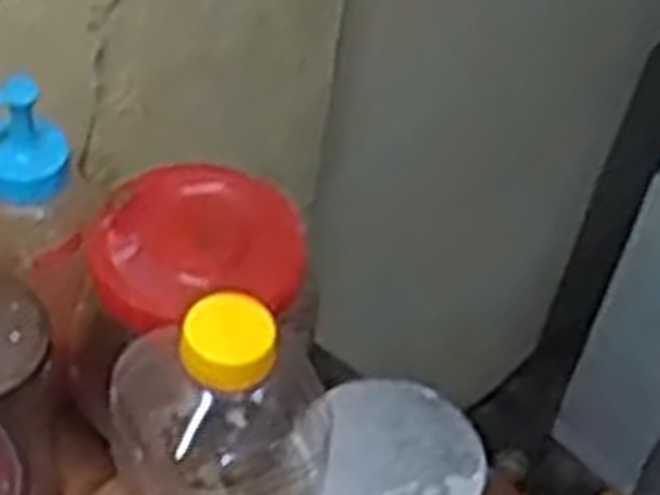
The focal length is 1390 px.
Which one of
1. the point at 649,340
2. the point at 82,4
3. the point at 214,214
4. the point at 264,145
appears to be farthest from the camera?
the point at 649,340

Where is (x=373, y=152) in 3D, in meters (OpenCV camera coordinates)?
(0.047, -0.103, 1.548)

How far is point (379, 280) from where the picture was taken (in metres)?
1.62

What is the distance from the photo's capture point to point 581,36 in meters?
1.38

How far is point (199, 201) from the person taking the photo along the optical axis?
2.192 ft

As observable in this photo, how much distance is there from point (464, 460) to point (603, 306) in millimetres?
947

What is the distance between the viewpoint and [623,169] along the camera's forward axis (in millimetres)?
1439

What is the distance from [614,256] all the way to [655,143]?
0.15m

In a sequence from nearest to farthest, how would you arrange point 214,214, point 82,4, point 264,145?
point 214,214
point 82,4
point 264,145

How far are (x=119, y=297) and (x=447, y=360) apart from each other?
1.04m

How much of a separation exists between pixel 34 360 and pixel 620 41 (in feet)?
2.89

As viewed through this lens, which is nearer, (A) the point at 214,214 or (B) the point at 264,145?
(A) the point at 214,214

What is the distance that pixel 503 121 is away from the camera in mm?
1481

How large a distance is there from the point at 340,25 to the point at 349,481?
411 millimetres

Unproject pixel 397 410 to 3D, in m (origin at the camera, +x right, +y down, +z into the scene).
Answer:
(0.032, 0.077, 0.654)

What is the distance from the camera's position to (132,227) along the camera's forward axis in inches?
26.11

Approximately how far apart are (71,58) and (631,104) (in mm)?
773

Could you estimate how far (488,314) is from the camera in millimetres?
1603

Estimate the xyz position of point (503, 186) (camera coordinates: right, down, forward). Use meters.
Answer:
(0.184, -0.064, 1.520)

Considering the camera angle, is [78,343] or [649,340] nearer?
[78,343]

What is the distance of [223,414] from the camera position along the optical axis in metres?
0.47

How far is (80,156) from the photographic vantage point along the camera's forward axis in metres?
0.82

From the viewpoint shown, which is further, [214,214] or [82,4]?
[82,4]
